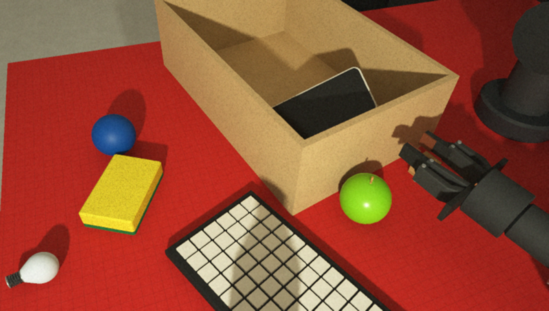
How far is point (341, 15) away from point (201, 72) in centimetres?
25.3

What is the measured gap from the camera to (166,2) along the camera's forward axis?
2.128 ft

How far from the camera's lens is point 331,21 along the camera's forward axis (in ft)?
2.303

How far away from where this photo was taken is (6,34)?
6.682ft

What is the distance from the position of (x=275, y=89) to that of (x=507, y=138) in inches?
14.69

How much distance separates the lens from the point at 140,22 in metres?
2.193

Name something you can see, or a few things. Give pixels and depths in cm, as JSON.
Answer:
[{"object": "bulb", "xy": [35, 270], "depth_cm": 42.0}, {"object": "ball", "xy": [113, 135], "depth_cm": 53.5}, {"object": "phone", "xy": [327, 103], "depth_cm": 57.5}, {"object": "sponge", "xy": [122, 195], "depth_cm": 49.4}]

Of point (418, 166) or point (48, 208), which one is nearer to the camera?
point (418, 166)

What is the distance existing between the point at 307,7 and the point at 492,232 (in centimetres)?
49.2

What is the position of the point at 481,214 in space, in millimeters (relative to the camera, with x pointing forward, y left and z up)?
(425, -211, -60)

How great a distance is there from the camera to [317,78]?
2.379 feet

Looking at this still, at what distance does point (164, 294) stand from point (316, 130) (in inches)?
11.24

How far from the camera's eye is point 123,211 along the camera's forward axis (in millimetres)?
478

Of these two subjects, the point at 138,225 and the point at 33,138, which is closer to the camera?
the point at 138,225

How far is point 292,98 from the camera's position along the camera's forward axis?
0.590 meters

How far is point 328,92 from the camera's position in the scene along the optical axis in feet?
1.890

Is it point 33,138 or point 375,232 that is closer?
point 375,232

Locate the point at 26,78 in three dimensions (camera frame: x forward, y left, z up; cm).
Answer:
(67.8, 40.4, 12.5)
